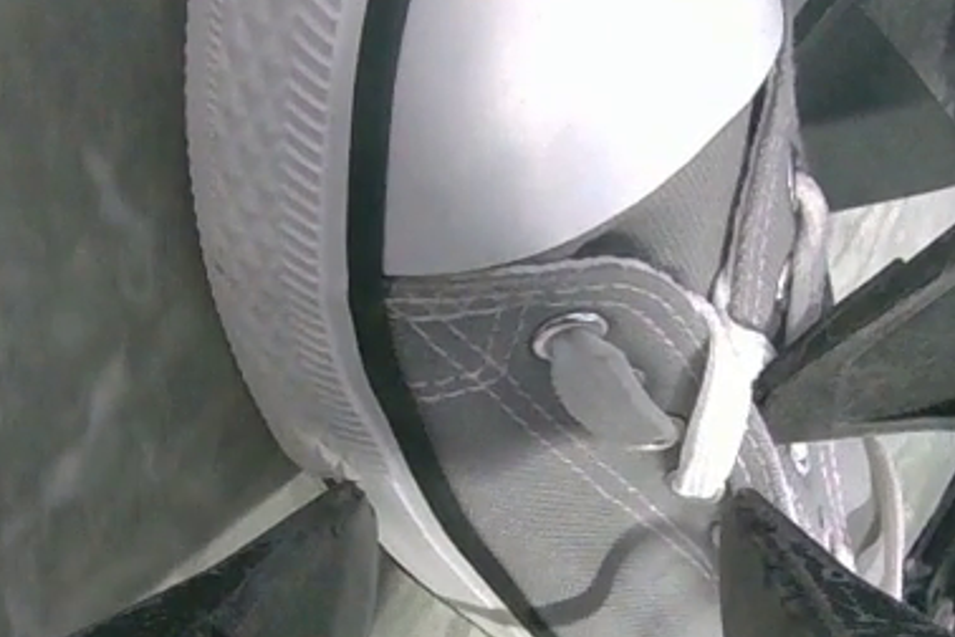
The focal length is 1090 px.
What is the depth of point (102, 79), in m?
0.12
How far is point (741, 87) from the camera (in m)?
0.13
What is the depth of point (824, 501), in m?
0.17
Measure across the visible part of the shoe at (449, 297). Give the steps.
Actual size ≈ 7.9 cm
Endpoints: (227, 333), (821, 238)
Apparent size = √((821 − 227)² + (333 − 238)²) = 602 px
